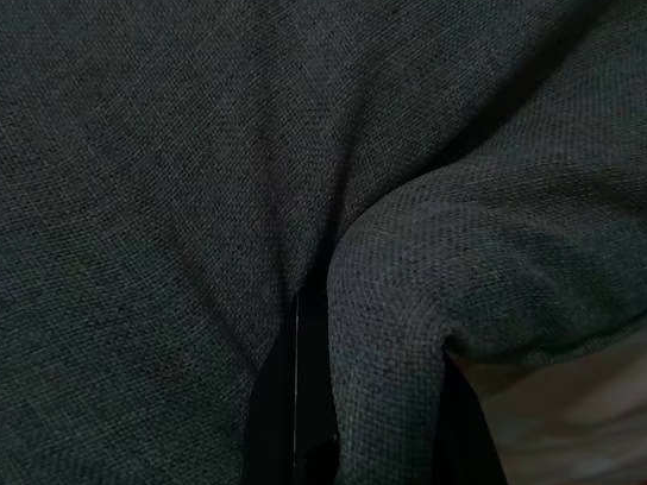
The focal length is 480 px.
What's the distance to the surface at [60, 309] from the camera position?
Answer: 3.1 inches or so.
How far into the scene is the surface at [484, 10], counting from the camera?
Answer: Depth: 3.5 inches.
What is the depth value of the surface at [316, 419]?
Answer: Looks like 2.6 inches.
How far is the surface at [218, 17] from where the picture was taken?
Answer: Its depth is about 3.5 inches.
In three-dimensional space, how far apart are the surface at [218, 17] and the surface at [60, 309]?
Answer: Best guess: 2.4 inches.
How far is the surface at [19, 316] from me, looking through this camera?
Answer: That's 3.0 inches.
